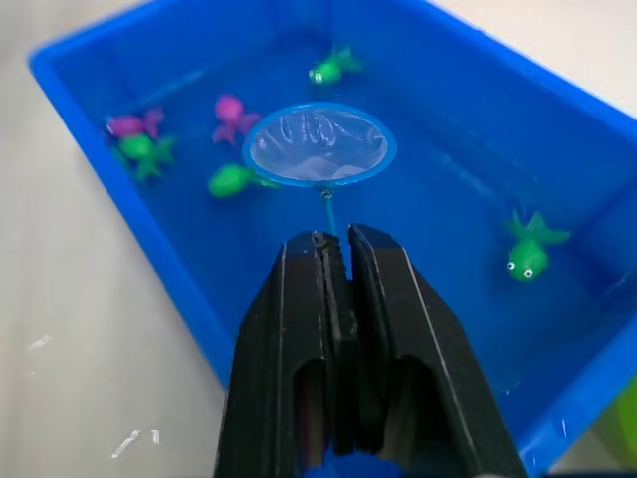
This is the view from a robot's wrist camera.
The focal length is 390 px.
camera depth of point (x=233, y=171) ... 0.22 meters.
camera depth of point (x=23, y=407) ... 0.18 meters.
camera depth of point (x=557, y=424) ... 0.10 meters.
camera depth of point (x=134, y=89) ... 0.25 meters.
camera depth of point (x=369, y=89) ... 0.25 meters.
